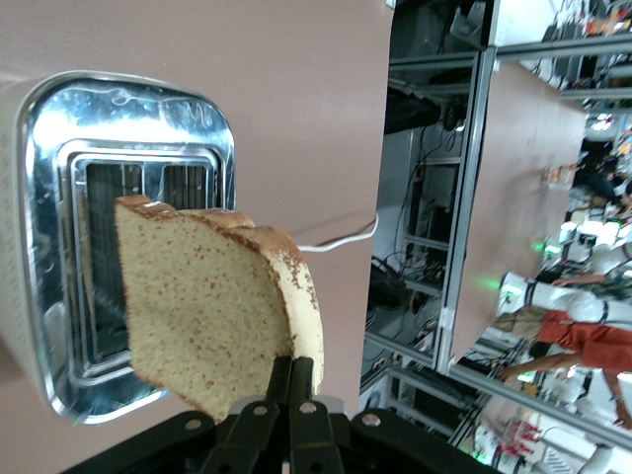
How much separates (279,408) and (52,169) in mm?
199

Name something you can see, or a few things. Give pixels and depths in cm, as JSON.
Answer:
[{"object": "slice", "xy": [203, 316], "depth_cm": 18.6}]

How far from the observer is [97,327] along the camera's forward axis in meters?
0.261

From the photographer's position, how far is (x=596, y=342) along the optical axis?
2112 millimetres

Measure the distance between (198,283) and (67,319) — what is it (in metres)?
0.124

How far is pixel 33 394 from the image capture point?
15.70 inches

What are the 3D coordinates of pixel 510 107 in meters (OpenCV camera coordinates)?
(0.713, -0.489, 1.411)

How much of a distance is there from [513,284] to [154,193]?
1.947m

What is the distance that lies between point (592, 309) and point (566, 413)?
0.680 m

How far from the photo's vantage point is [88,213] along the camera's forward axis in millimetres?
240

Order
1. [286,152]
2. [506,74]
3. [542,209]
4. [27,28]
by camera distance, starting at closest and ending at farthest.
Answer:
[27,28]
[286,152]
[506,74]
[542,209]

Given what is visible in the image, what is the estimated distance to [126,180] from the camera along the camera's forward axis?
25.7 cm

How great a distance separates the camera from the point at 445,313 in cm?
145.5

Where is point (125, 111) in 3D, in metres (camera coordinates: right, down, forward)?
(-0.123, -0.082, 0.242)

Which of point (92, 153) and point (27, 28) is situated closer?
point (92, 153)

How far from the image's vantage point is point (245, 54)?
51.1cm

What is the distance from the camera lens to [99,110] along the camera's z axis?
0.760ft

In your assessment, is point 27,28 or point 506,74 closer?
point 27,28
